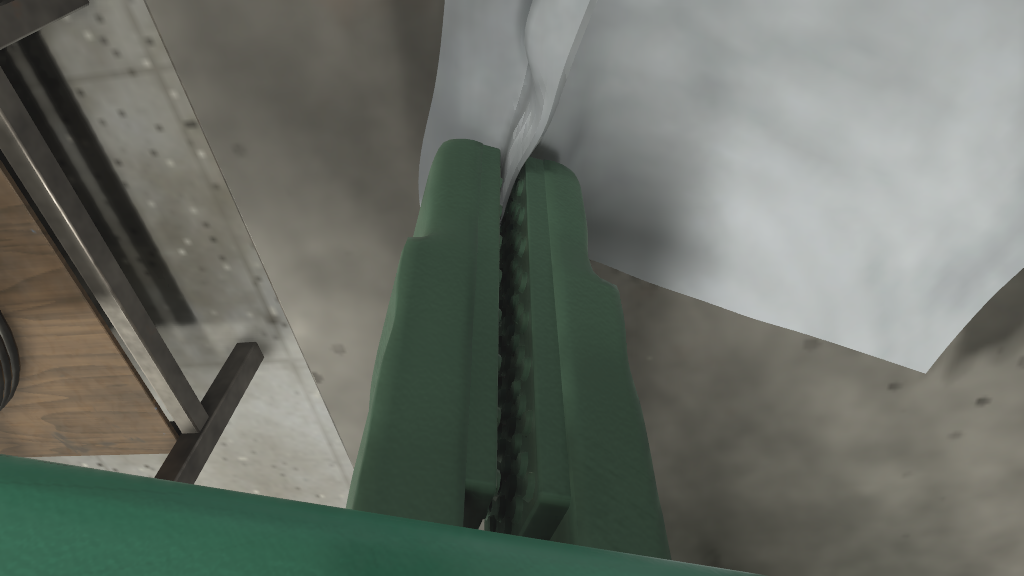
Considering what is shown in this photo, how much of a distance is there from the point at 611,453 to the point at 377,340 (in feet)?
0.418

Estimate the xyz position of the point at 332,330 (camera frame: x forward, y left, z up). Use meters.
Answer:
(0.193, 0.049, -0.012)

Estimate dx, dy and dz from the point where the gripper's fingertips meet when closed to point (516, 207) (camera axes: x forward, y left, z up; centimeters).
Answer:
(-2.8, -0.4, -1.4)

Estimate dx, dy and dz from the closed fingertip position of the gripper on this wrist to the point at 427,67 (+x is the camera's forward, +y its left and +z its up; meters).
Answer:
(0.002, 0.014, 0.018)

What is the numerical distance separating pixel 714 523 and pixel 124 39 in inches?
44.45

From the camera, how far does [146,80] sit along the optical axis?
42.67 inches

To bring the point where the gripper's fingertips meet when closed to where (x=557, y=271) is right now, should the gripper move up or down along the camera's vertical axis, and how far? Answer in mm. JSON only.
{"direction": "down", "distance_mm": 25}

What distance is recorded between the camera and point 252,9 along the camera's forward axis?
0.142 meters

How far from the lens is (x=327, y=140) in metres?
0.158

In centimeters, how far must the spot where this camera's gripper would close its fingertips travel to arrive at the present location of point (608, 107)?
2.5

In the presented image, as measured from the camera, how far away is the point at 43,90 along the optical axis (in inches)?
43.79

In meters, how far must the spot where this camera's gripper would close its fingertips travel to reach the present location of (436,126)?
0.017

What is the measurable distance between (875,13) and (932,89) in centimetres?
2.0

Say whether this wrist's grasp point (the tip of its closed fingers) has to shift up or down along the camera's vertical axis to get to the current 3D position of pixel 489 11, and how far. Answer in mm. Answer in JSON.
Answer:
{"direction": "up", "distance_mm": 18}

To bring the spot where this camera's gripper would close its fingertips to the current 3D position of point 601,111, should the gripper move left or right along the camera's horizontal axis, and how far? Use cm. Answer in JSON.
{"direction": "right", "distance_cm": 2.1}

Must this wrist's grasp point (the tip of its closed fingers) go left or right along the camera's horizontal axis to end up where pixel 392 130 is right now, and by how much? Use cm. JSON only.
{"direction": "left", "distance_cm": 2.3}

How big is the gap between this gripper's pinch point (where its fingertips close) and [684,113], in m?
0.039

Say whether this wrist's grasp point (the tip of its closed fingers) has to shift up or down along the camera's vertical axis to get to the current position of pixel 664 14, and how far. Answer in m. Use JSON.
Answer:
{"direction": "up", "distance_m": 0.024}

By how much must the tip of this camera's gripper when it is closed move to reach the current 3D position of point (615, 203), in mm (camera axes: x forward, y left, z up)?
(15, -26, -8)

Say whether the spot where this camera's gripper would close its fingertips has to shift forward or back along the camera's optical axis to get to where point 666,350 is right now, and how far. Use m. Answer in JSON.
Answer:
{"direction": "forward", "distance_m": 0.041}
